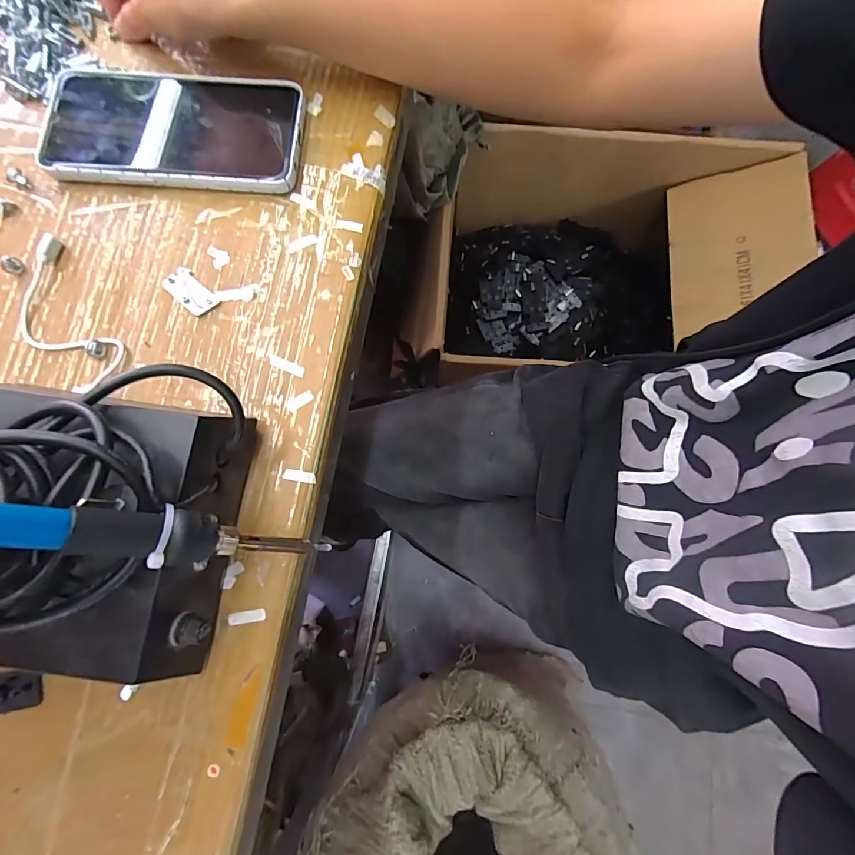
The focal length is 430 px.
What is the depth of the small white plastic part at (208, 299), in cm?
27.0
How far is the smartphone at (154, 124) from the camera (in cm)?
28.6
